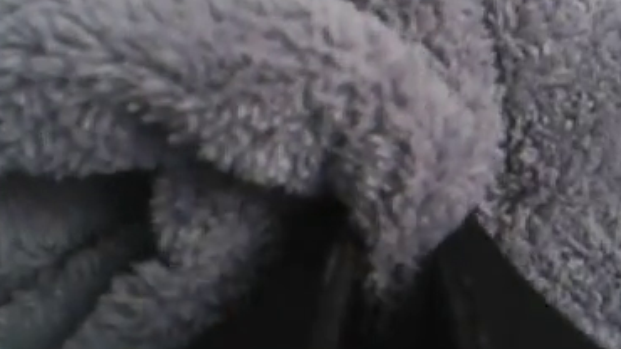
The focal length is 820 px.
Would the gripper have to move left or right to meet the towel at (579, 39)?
Going by the photo, right.

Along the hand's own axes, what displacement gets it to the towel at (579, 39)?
Move 28mm to the right, 36mm up and 15mm forward.

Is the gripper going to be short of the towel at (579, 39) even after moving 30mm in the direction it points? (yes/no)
no

